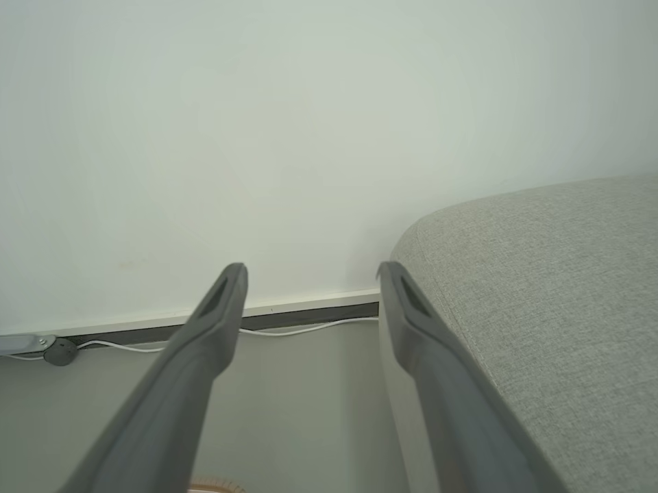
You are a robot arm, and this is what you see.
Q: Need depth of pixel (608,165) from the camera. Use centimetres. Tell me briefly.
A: Along the camera's viewing axis, pixel (608,165) is 51.8 cm out.
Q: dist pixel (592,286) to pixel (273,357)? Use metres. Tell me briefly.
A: The actual distance between pixel (592,286) and pixel (273,357) is close to 0.483 m.
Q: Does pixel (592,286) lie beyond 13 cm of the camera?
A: yes
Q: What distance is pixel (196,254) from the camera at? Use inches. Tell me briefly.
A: Seen from the camera, pixel (196,254) lies at a depth of 22.0 in.
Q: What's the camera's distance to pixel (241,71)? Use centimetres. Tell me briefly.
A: The camera is separated from pixel (241,71) by 41.1 cm.
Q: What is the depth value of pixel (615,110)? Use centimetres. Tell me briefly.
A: Pixel (615,110) has a depth from the camera of 47.3 cm.
